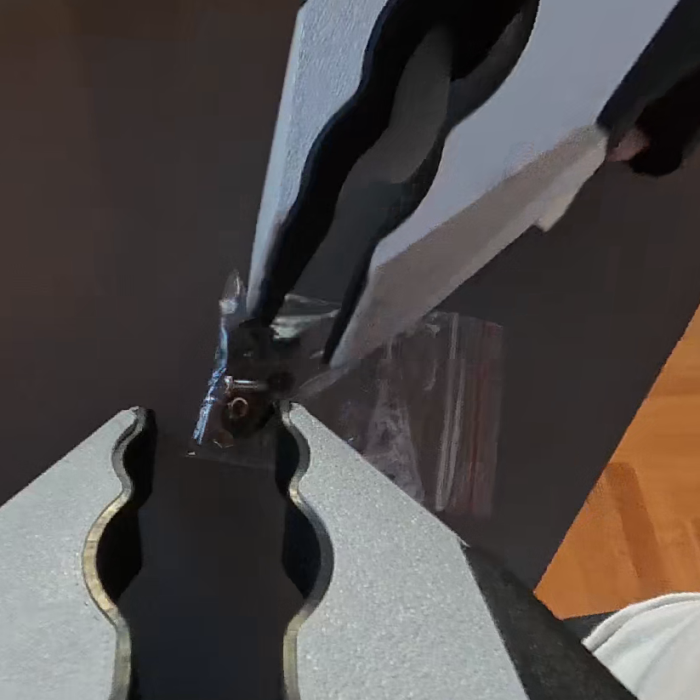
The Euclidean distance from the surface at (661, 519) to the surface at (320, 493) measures 157.8cm.
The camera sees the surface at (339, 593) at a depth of 8.4cm.
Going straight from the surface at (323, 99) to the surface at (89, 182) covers 6.3cm.
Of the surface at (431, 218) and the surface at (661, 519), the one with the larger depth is the surface at (661, 519).
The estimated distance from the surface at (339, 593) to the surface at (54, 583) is 3.7cm.
